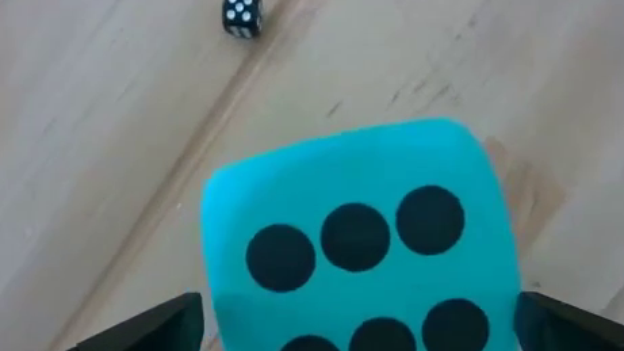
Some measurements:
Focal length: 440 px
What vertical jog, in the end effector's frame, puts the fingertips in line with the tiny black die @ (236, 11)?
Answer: up by 7.7 centimetres
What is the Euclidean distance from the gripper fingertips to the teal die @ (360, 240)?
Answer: 1.7 centimetres
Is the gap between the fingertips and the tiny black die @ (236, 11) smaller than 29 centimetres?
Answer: yes
